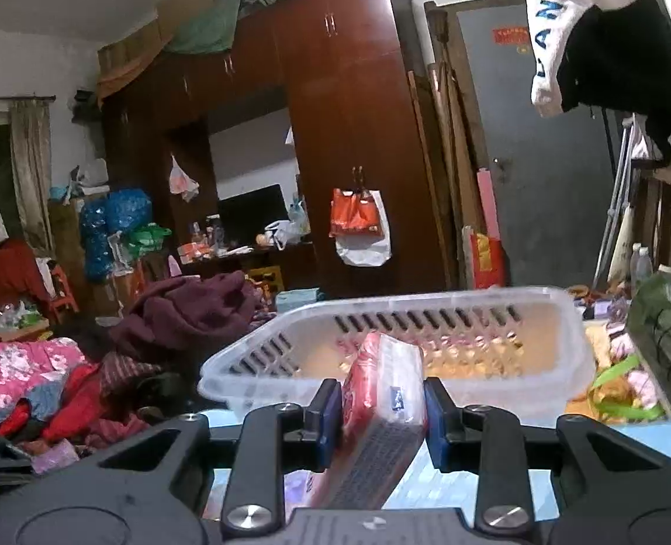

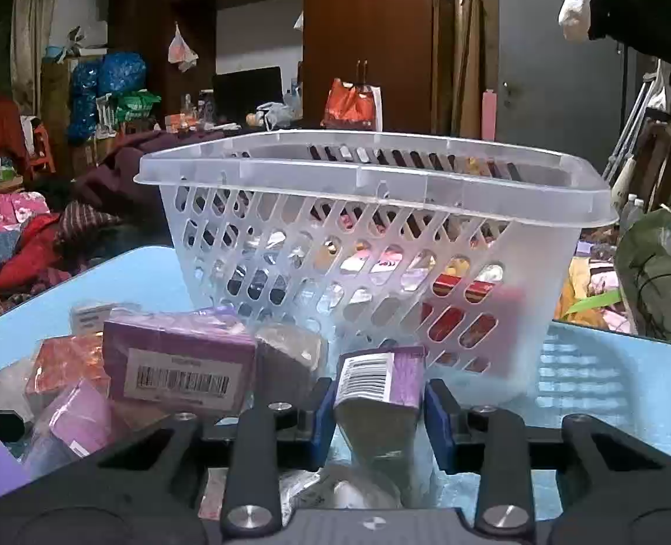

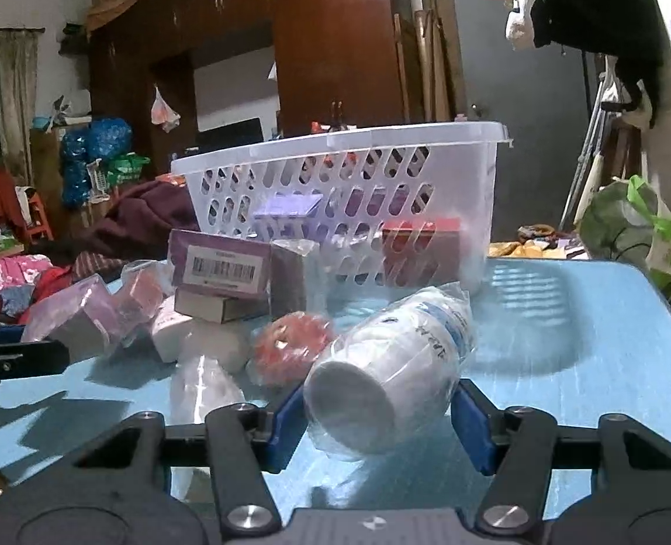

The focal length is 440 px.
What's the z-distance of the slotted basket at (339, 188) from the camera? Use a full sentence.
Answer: Seen from the camera, the slotted basket at (339, 188) lies at a depth of 0.31 meters.
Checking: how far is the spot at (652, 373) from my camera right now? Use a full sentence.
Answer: The camera is separated from the spot at (652, 373) by 0.18 meters.
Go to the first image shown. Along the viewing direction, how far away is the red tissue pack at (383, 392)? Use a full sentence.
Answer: The red tissue pack at (383, 392) lies at roughly 0.12 meters from the camera.
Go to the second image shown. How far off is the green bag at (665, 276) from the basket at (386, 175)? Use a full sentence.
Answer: The distance from the basket at (386, 175) to the green bag at (665, 276) is 0.88 meters.
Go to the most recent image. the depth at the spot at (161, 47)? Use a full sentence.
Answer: The distance from the camera to the spot at (161, 47) is 2.85 meters.
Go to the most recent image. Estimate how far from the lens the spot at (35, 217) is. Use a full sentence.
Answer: Seen from the camera, the spot at (35, 217) lies at a depth of 3.09 meters.
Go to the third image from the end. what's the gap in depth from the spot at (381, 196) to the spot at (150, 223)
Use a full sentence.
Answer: The difference in camera distance, the spot at (150, 223) minus the spot at (381, 196), is 0.73 meters.
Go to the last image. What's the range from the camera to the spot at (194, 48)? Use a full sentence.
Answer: The distance between the lens and the spot at (194, 48) is 2.80 meters.
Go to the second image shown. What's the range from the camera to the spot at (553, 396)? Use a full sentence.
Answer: Relative to the camera, the spot at (553, 396) sits at a depth of 0.23 meters.
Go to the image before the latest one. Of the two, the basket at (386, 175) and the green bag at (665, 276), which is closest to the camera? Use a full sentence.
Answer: Out of the basket at (386, 175) and the green bag at (665, 276), closest to the camera is the basket.
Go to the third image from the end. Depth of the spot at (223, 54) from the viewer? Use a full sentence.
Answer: The spot at (223, 54) has a depth from the camera of 2.73 meters.
